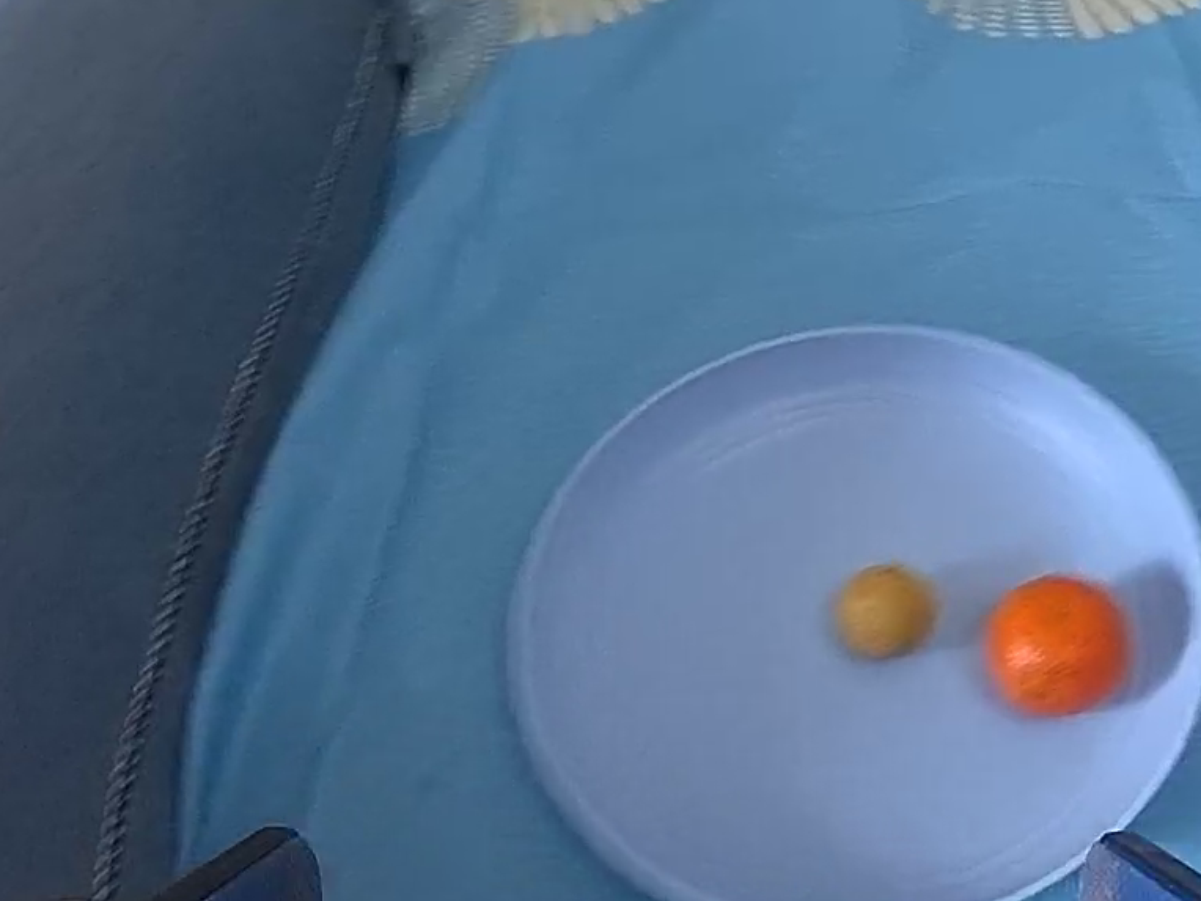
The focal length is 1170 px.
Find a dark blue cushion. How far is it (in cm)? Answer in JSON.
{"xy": [2, 263], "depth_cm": 31.8}
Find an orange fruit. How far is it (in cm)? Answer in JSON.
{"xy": [1055, 643], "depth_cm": 30.1}
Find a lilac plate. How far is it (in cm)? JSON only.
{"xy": [678, 483], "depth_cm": 37.4}
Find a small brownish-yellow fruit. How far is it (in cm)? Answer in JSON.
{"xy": [882, 612], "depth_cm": 32.7}
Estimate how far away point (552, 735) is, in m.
0.321
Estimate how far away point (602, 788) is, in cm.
31.5
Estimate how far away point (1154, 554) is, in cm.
32.4
